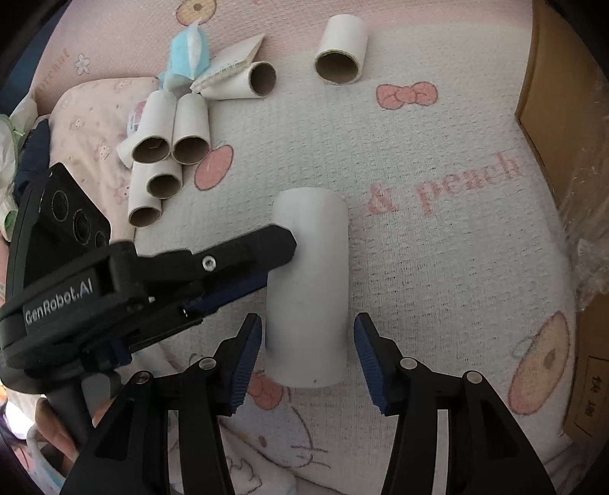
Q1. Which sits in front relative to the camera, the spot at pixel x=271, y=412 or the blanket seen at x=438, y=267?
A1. The blanket seen at x=438, y=267 is nearer.

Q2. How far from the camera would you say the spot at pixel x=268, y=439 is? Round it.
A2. The spot at pixel x=268, y=439 sits about 14 centimetres away.

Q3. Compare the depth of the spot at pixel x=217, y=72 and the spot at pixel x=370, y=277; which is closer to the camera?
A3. The spot at pixel x=370, y=277 sits closer.

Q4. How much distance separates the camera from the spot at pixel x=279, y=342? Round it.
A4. Approximately 10 centimetres.

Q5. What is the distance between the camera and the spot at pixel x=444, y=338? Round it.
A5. 11 centimetres or so.

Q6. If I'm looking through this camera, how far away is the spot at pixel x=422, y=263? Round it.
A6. 12 centimetres from the camera.

